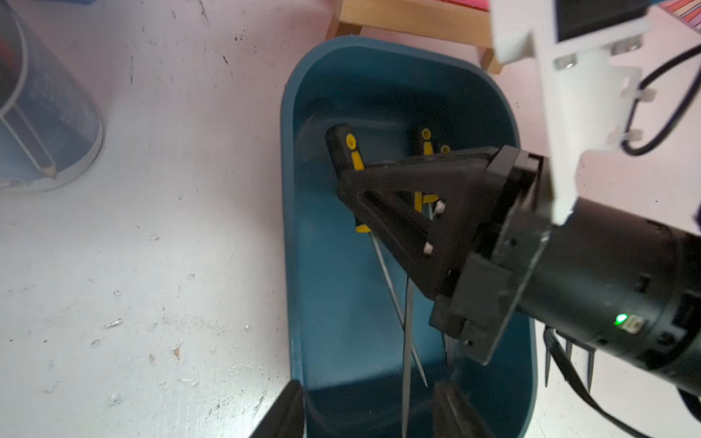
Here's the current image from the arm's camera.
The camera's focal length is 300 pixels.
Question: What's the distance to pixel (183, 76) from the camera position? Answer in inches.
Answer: 7.7 inches

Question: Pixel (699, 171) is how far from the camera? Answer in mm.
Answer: 443 millimetres

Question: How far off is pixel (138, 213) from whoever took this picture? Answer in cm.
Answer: 18.1 centimetres

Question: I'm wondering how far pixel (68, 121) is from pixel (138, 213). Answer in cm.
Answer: 5.3 centimetres

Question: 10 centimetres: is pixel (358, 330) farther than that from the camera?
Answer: Yes

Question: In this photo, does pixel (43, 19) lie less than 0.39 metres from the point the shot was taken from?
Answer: Yes

